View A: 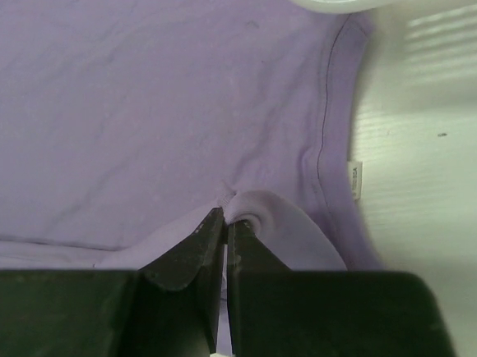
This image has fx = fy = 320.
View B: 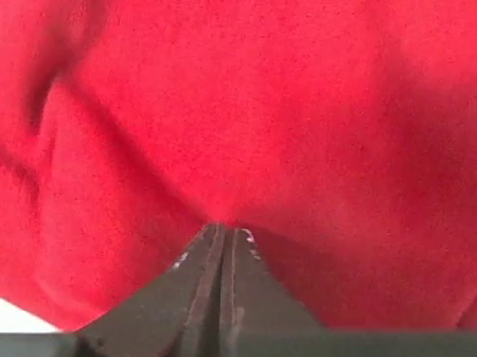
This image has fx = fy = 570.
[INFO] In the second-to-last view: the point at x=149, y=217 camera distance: 28.7cm
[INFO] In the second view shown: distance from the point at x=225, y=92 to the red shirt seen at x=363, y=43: 3.5cm
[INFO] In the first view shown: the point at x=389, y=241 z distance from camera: 20.0cm
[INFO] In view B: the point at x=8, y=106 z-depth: 16.4cm
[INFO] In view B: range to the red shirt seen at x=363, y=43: 12.8cm
